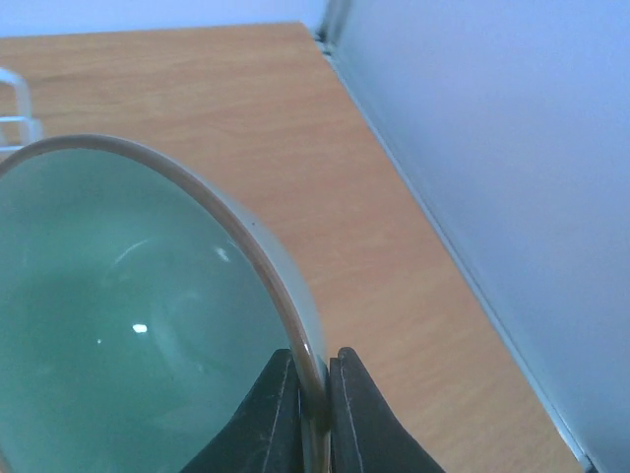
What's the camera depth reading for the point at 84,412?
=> About 13 cm.
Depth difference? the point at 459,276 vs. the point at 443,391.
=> About 7 cm.
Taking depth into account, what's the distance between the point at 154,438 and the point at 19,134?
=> ~37 cm
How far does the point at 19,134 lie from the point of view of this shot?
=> 37 cm, roughly.
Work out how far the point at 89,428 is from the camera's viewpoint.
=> Approximately 13 cm.
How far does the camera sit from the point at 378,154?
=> The point at 378,154 sits about 49 cm away.
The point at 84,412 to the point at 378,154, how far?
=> Around 42 cm, point to point.
